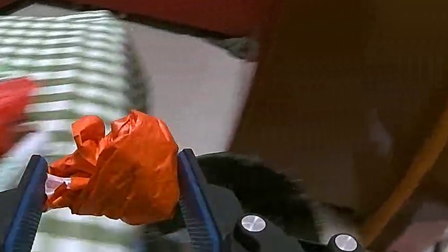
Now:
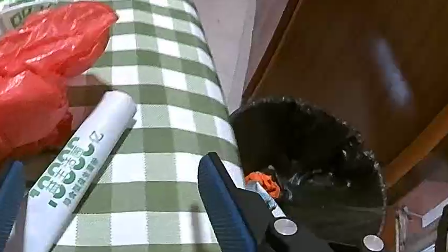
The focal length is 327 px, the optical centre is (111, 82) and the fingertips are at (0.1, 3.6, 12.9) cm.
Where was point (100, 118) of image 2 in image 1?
[29, 147]
